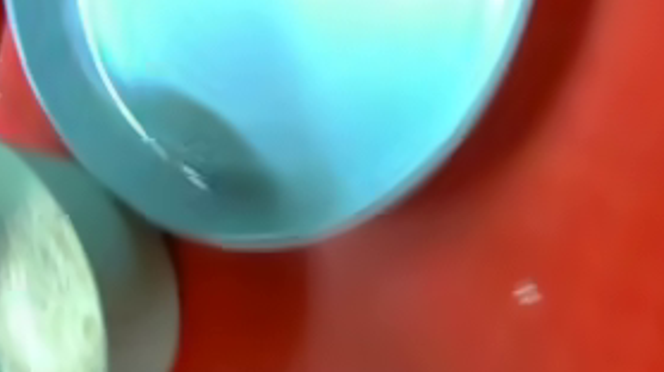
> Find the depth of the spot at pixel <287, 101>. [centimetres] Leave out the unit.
24.5
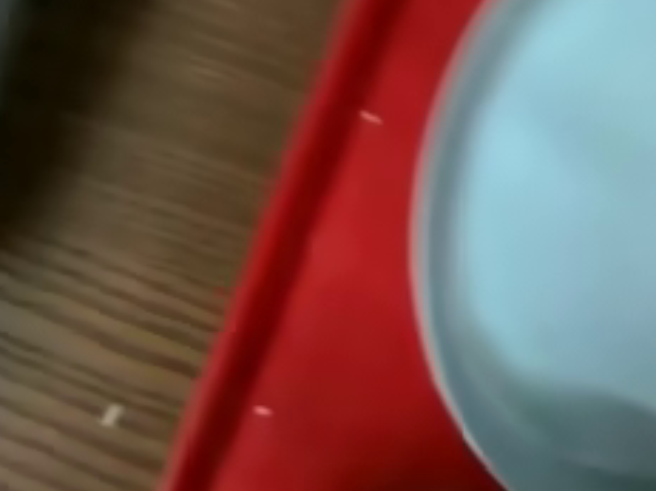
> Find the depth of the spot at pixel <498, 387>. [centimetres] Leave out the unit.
23.0
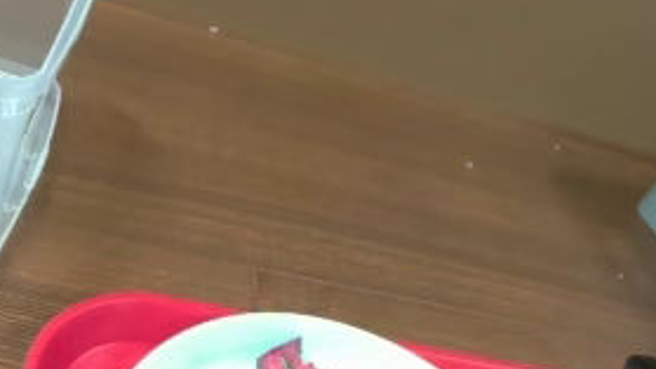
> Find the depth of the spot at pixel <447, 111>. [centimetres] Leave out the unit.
64.1
